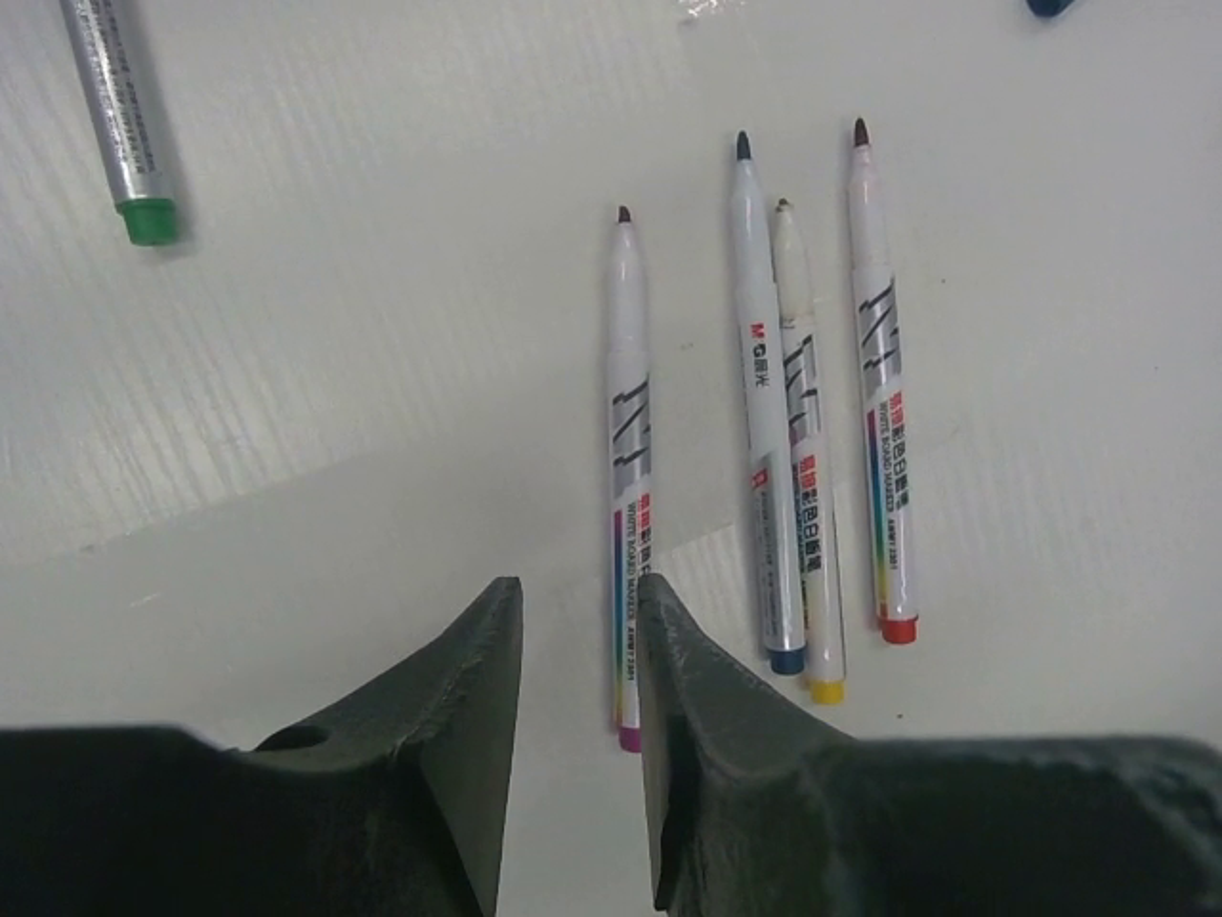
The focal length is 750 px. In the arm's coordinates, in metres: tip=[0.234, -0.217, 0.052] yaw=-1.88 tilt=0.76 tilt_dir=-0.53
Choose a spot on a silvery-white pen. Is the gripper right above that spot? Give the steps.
Silvery-white pen: at (778, 572)
Going straight down, the gripper lands at: (556, 553)
Error right in the picture ≈ 0.054 m
Error up in the picture ≈ -0.006 m
Picture right, in the arm's axes = (cos(yaw), sin(yaw)) = (cos(-1.88), sin(-1.88)) = (-0.304, -0.953)
Picture up, in the arm's axes = (-sin(yaw), cos(yaw)) = (0.953, -0.304)
Move = error right × picture right + error up × picture up = 0.054 × (-0.304, -0.953) + (-0.006) × (0.953, -0.304) = (-0.022, -0.050) m
New position = tip + move = (0.234, -0.217) + (-0.022, -0.050) = (0.212, -0.267) m
Distance to move = √((-0.022)² + (-0.050)²) = 0.055 m
Lined up (within 0.02 m)? 0.055 ≥ 0.02, so no
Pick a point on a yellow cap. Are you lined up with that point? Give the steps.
Yellow cap: at (829, 692)
Going straight down, the gripper lands at: (556, 553)
Error right in the picture ≈ 0.071 m
Error up in the picture ≈ -0.039 m
Picture right, in the arm's axes = (cos(yaw), sin(yaw)) = (cos(-1.88), sin(-1.88)) = (-0.304, -0.953)
Picture up, in the arm's axes = (-sin(yaw), cos(yaw)) = (0.953, -0.304)
Move = error right × picture right + error up × picture up = 0.071 × (-0.304, -0.953) + (-0.039) × (0.953, -0.304) = (-0.059, -0.056) m
New position = tip + move = (0.234, -0.217) + (-0.059, -0.056) = (0.175, -0.273) m
Distance to move = √((-0.059)² + (-0.056)²) = 0.081 m
Lined up (within 0.02 m)? 0.081 ≥ 0.02, so no
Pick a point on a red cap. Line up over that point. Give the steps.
Red cap: at (898, 631)
Going straight down, the gripper lands at: (556, 553)
Error right in the picture ≈ 0.090 m
Error up in the picture ≈ -0.024 m
Picture right, in the arm's axes = (cos(yaw), sin(yaw)) = (cos(-1.88), sin(-1.88)) = (-0.304, -0.953)
Picture up, in the arm's axes = (-sin(yaw), cos(yaw)) = (0.953, -0.304)
Move = error right × picture right + error up × picture up = 0.090 × (-0.304, -0.953) + (-0.024) × (0.953, -0.304) = (-0.050, -0.078) m
New position = tip + move = (0.234, -0.217) + (-0.050, -0.078) = (0.184, -0.295) m
Distance to move = √((-0.050)² + (-0.078)²) = 0.093 m
Lined up before the move (within 0.02 m)? 0.093 ≥ 0.02, so no
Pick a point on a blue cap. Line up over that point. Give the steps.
Blue cap: at (787, 660)
Going straight down, the gripper lands at: (556, 553)
Error right in the picture ≈ 0.058 m
Error up in the picture ≈ -0.029 m
Picture right, in the arm's axes = (cos(yaw), sin(yaw)) = (cos(-1.88), sin(-1.88)) = (-0.304, -0.953)
Picture up, in the arm's axes = (-sin(yaw), cos(yaw)) = (0.953, -0.304)
Move = error right × picture right + error up × picture up = 0.058 × (-0.304, -0.953) + (-0.029) × (0.953, -0.304) = (-0.045, -0.046) m
New position = tip + move = (0.234, -0.217) + (-0.045, -0.046) = (0.189, -0.263) m
Distance to move = √((-0.045)² + (-0.046)²) = 0.064 m
Lined up before the move (within 0.02 m)? 0.064 ≥ 0.02, so no
